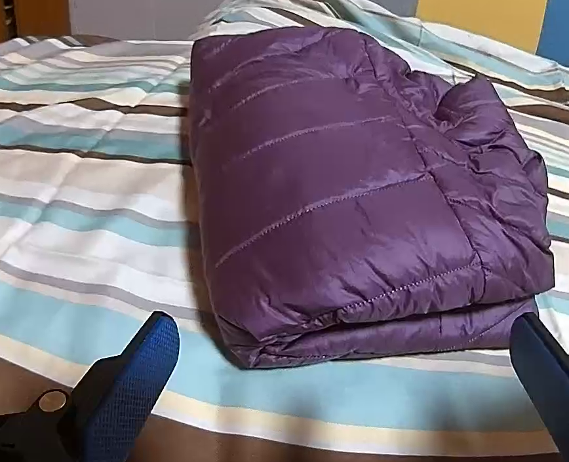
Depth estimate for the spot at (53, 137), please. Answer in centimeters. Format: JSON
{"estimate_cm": 38.3}

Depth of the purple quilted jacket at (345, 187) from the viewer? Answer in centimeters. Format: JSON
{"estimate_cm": 21.9}

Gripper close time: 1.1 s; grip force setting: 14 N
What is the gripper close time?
The gripper close time is 1.1 s.

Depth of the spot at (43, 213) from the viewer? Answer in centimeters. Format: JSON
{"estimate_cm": 30.5}

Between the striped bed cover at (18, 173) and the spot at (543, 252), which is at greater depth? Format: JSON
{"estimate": "striped bed cover at (18, 173)"}

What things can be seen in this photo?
A folded quilted item, a cloth spread out beneath it and two gripper fingers are in view.

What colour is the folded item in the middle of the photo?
Dark purple

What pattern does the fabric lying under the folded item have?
The fabric has stripes running across it.

